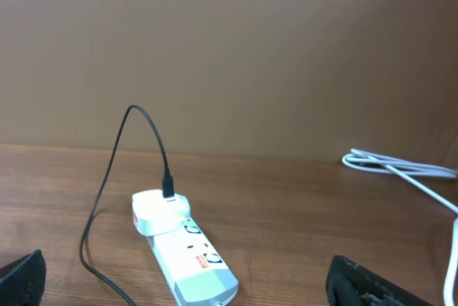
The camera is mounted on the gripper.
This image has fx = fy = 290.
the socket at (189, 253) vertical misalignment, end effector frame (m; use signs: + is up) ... -0.16
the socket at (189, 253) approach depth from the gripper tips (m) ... 0.19
